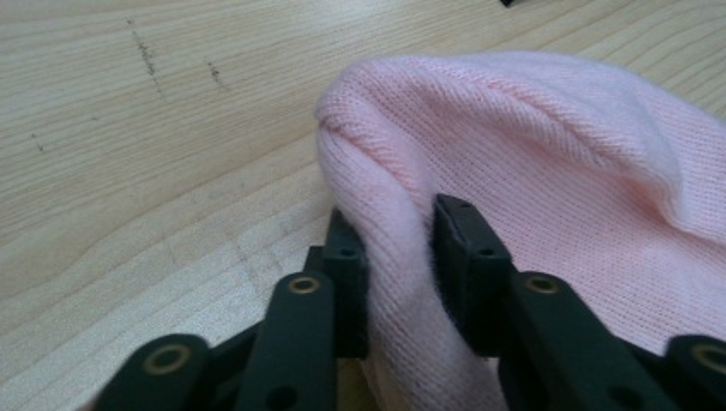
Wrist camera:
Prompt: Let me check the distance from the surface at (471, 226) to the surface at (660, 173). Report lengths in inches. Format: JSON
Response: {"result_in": 2.7}

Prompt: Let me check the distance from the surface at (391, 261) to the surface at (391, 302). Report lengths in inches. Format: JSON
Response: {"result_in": 0.3}

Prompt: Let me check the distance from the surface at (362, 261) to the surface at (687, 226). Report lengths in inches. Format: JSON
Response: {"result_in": 4.6}

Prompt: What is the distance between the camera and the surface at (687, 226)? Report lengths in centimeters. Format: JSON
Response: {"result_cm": 12.2}

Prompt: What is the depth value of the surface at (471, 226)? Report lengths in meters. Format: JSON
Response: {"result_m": 0.084}

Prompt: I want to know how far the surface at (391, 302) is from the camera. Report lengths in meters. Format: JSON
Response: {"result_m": 0.079}

